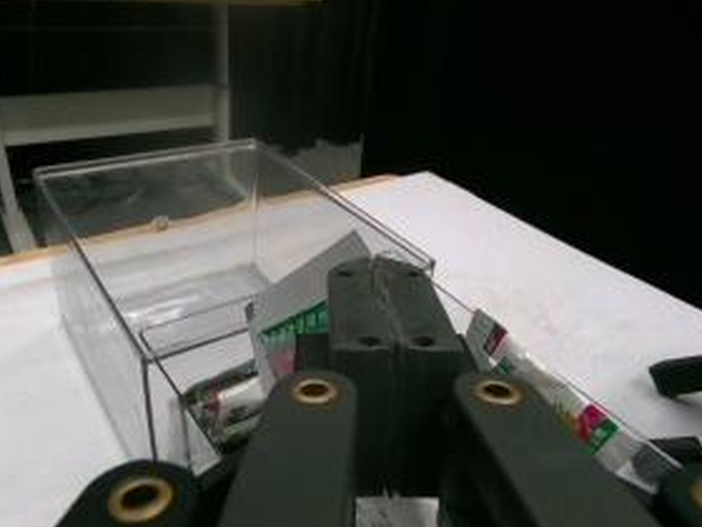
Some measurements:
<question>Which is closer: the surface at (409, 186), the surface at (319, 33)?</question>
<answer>surface at (409, 186)</answer>
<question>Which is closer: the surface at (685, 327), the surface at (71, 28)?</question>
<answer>surface at (685, 327)</answer>
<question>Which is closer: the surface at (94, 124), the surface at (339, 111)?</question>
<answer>surface at (94, 124)</answer>
